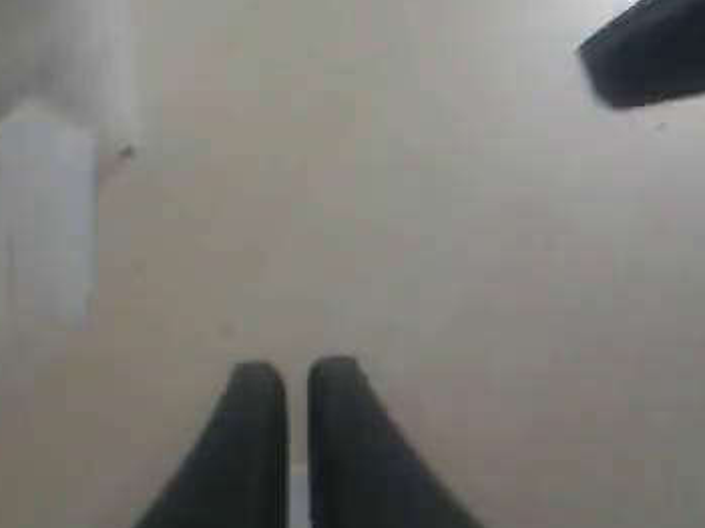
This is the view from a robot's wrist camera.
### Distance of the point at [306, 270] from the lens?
Around 43.6 cm.

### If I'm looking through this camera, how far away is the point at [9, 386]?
I'd estimate 38.2 cm.

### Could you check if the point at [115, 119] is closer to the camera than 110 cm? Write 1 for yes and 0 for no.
1

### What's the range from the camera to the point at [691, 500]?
37.8 cm or so.

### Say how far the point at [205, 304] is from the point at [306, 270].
Close to 4.8 cm.

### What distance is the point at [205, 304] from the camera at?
About 41.8 cm.

